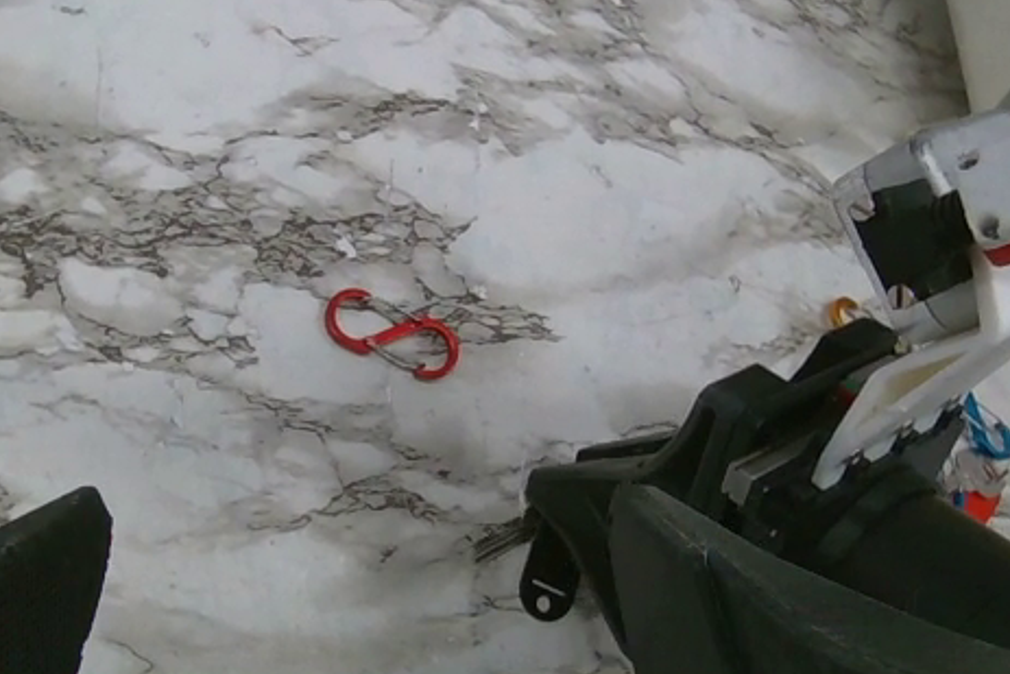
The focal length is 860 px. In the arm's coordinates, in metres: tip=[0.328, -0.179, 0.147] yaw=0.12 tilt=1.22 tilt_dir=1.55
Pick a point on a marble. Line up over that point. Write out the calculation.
Marble: pixel (55, 136)
Where the gripper would land: (220, 585)
Error right in the picture: about -0.065 m
Error up in the picture: about 0.146 m
Picture right, in the arm's axes = (cos(yaw), sin(yaw)) = (cos(0.12), sin(0.12)) = (0.993, 0.120)
Picture up, in the arm's axes = (-sin(yaw), cos(yaw)) = (-0.120, 0.993)
Move = error right * picture right + error up * picture up = -0.065 * (0.993, 0.120) + 0.146 * (-0.120, 0.993) = (-0.082, 0.137) m
New position = tip + move = (0.328, -0.179) + (-0.082, 0.137) = (0.246, -0.042) m
Length of the move = sqrt((-0.082)^2 + 0.137^2) = 0.160 m
Lined up to begin with (within 0.02 m)? 0.160 >= 0.02, so no
